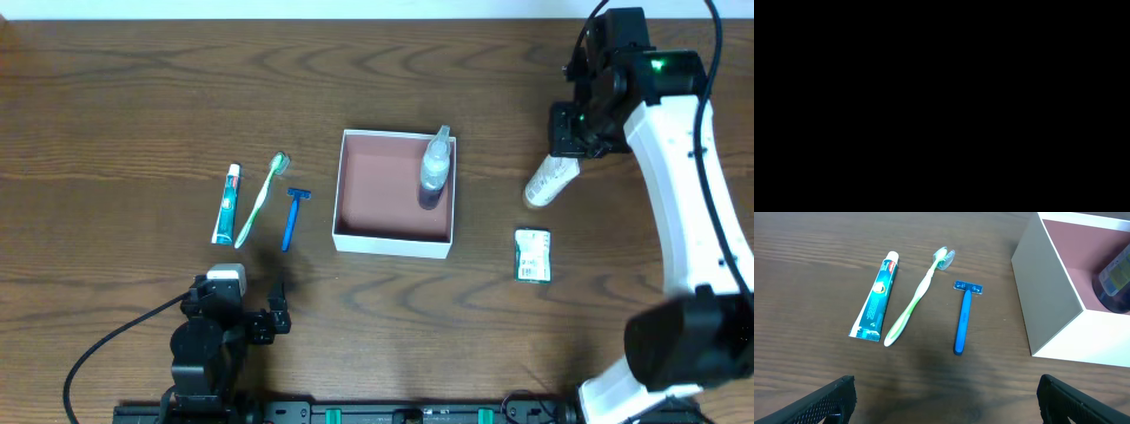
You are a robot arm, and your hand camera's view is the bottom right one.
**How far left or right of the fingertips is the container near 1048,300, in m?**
right by 0.116

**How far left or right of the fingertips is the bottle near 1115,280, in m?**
right by 0.254

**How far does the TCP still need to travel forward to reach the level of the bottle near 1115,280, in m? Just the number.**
0.204

